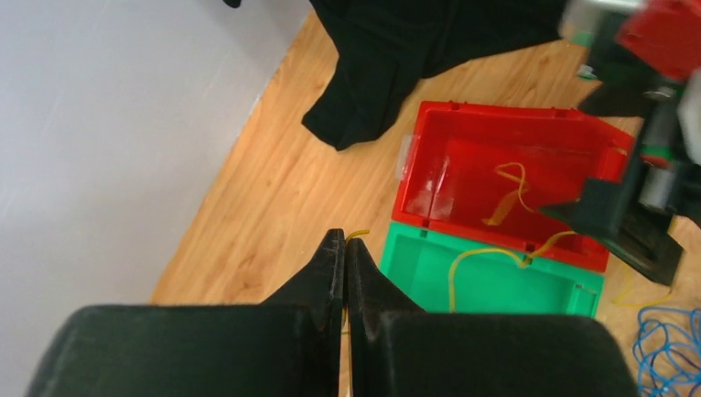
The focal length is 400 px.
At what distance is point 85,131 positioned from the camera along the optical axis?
435 millimetres

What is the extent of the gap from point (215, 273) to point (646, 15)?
570 mm

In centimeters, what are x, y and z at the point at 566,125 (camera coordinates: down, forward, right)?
(-6.1, 32.6, 17.9)

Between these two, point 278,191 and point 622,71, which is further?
point 278,191

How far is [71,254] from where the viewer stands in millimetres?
496

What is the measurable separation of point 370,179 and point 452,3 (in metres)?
0.217

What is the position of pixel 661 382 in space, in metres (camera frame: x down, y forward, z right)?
(0.150, 0.322, 0.254)

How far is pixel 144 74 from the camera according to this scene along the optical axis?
1.479 ft

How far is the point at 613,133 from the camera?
0.326 meters

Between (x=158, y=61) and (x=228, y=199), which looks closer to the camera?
(x=158, y=61)

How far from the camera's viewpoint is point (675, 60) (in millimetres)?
103

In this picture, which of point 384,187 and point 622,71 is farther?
point 384,187

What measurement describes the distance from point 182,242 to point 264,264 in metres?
0.168

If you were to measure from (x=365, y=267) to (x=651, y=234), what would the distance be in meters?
0.124

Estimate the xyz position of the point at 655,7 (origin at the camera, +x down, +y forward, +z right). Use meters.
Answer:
(-0.045, 0.093, 0.072)

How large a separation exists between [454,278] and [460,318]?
39.6cm

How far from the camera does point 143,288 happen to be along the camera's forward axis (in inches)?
24.06

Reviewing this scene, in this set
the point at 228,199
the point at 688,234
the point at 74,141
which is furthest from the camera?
the point at 228,199

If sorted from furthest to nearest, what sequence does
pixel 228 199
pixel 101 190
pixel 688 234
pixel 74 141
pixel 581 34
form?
1. pixel 228 199
2. pixel 101 190
3. pixel 74 141
4. pixel 688 234
5. pixel 581 34

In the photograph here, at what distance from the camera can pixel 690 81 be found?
0.127 metres

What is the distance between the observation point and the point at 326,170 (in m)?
0.513

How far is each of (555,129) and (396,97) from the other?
171 millimetres

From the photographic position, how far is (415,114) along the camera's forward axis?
46.7 centimetres
